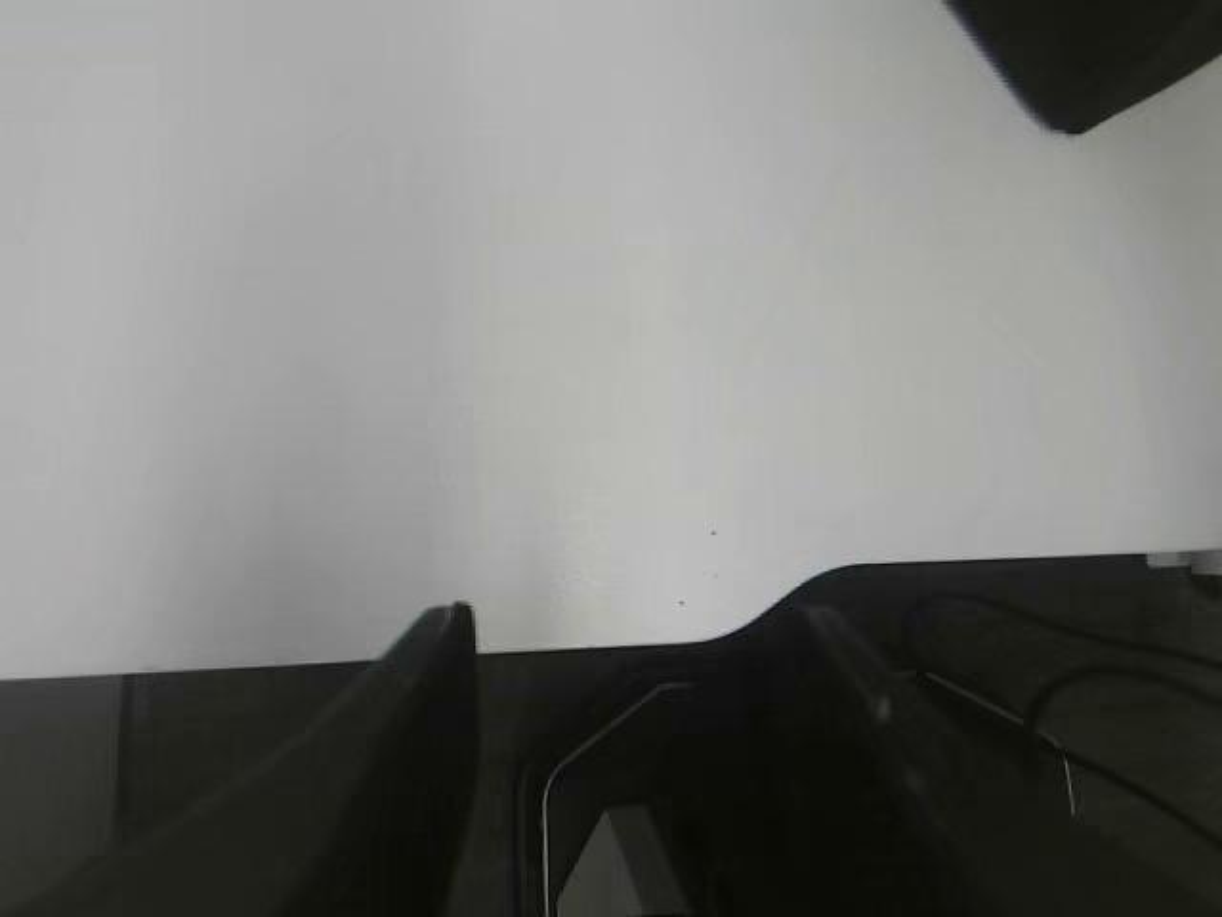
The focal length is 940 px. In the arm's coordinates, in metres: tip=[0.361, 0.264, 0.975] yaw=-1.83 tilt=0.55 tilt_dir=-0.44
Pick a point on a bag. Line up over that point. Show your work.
Bag: pixel (1091, 56)
Going straight down, the gripper lands at: (551, 623)
Offset right in the picture ≈ 0.184 m
Offset up in the picture ≈ 0.199 m
Picture right, in the arm's axes = (cos(yaw), sin(yaw)) = (cos(-1.83), sin(-1.83)) = (-0.256, -0.967)
Picture up, in the arm's axes = (-sin(yaw), cos(yaw)) = (0.967, -0.256)
Move = offset right · picture right + offset up · picture up = 0.184 · (-0.256, -0.967) + 0.199 · (0.967, -0.256) = (0.145, -0.229) m
New position = tip + move = (0.361, 0.264) + (0.145, -0.229) = (0.506, 0.035) m
Distance to move = √(0.145² + (-0.229)²) = 0.271 m
Lined up to begin with (within 0.02 m)? 0.271 ≥ 0.02, so no
